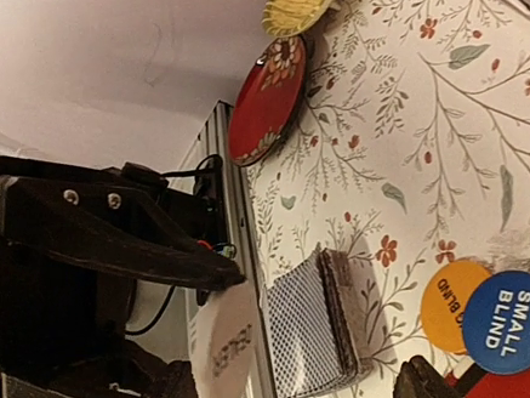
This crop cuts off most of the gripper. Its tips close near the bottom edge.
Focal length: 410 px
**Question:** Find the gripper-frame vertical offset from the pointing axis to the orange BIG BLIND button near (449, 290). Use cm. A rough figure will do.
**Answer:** Move the gripper 6 cm down.

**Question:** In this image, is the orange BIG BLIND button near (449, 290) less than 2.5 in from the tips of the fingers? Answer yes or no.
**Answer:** No.

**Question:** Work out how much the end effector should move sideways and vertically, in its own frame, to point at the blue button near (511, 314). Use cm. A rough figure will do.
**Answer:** Shift 10 cm right and 4 cm down.

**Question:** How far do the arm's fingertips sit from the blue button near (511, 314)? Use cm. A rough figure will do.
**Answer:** That's about 12 cm.

